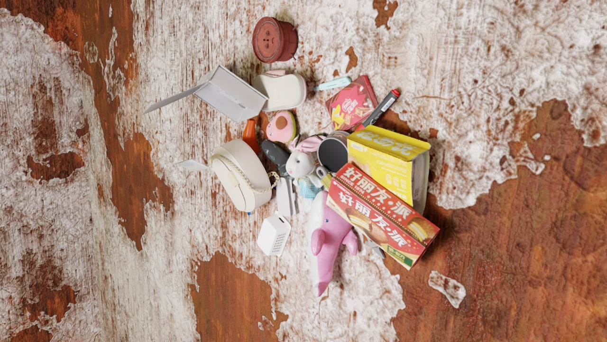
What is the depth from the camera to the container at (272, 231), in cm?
130.0
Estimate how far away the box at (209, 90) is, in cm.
116.0
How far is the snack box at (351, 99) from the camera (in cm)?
102.2
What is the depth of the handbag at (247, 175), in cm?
128.9
